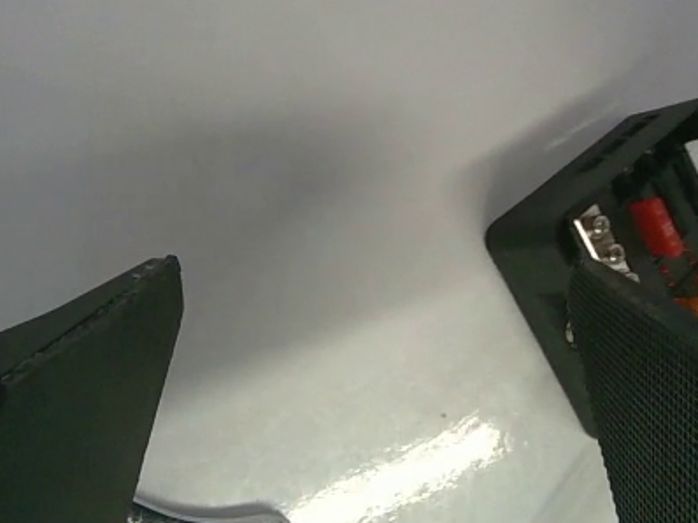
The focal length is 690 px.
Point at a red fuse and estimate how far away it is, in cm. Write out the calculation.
Location: (651, 216)
Edges: (643, 200), (671, 257)
Apparent span = √((671 - 643)² + (257 - 200)²) = 64 px
True span ≈ 1.9 cm
Depth = focal length · true span / apparent span = 690 · 1.9 / 64 = 20.5 cm
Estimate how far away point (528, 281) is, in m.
0.20
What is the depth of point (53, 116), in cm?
16.6
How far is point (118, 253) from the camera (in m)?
0.17
